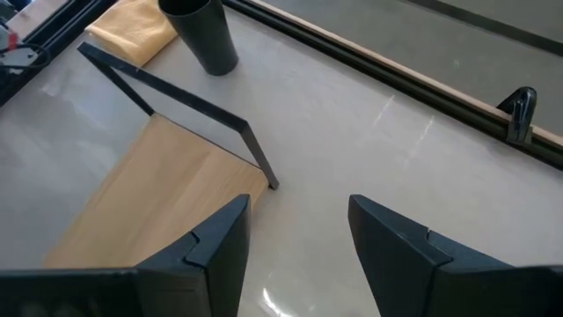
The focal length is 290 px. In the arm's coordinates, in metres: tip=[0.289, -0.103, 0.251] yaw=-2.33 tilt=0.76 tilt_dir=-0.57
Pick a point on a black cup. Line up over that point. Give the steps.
Black cup: at (196, 16)
Going straight down, the gripper lands at: (328, 253)
Gap right in the picture: about -0.137 m
Gap up in the picture: about 0.267 m
Picture right, in the arm's axes = (cos(yaw), sin(yaw)) = (cos(-2.33), sin(-2.33)) = (-0.688, -0.725)
Picture up, in the arm's axes = (-sin(yaw), cos(yaw)) = (0.725, -0.688)
Move = gap right * picture right + gap up * picture up = -0.137 * (-0.688, -0.725) + 0.267 * (0.725, -0.688) = (0.288, -0.084) m
New position = tip + move = (0.289, -0.103) + (0.288, -0.084) = (0.577, -0.187) m
Length of the move = sqrt(0.288^2 + (-0.084)^2) = 0.300 m
Lined up already (within 0.02 m)? 0.300 >= 0.02, so no
